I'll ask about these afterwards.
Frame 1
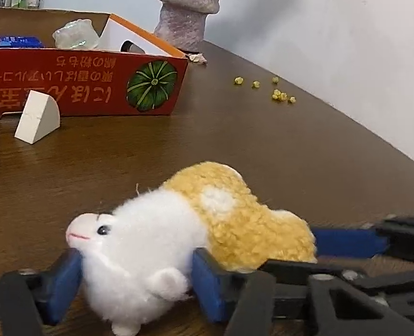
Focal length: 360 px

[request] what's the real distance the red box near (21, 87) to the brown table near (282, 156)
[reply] 281 millimeters
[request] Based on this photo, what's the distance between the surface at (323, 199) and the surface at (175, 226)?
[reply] 225 millimeters
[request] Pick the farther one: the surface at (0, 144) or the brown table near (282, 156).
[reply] the brown table near (282, 156)
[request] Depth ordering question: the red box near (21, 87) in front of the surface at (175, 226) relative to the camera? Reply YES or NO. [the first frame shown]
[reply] NO
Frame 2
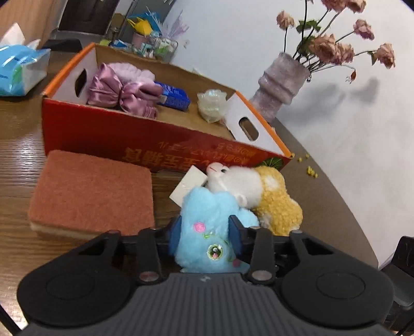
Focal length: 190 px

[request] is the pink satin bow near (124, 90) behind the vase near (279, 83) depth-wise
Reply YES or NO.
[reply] NO
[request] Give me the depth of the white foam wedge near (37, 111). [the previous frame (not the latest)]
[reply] 262 millimeters
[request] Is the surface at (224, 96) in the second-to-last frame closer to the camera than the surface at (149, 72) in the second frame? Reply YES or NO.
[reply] NO
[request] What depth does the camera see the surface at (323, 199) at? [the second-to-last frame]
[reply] 342 millimeters
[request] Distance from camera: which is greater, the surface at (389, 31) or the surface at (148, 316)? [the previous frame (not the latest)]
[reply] the surface at (389, 31)
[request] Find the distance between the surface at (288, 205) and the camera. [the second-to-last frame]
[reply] 308 millimeters
